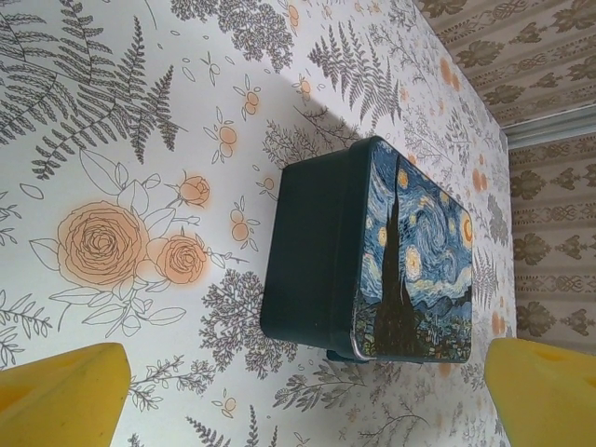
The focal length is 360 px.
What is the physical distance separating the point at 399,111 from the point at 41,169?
354 millimetres

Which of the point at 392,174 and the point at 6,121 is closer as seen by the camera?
the point at 6,121

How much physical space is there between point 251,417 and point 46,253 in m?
0.149

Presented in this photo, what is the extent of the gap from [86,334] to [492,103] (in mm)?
805

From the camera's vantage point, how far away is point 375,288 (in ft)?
0.657

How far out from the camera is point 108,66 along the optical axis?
178 millimetres

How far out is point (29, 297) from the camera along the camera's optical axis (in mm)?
147

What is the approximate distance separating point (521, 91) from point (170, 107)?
717mm

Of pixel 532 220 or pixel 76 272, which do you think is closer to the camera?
pixel 76 272

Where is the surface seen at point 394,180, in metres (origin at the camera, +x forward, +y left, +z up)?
(0.226, -0.058, 0.027)

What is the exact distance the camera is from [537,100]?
2.319 feet

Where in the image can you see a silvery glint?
[342,354]

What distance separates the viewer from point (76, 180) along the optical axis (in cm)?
16.3

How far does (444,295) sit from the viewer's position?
0.878 feet

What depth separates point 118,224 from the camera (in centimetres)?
17.5

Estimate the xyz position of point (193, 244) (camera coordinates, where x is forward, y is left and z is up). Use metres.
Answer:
(0.204, 0.061, -0.011)

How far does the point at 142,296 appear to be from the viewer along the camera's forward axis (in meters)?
0.180
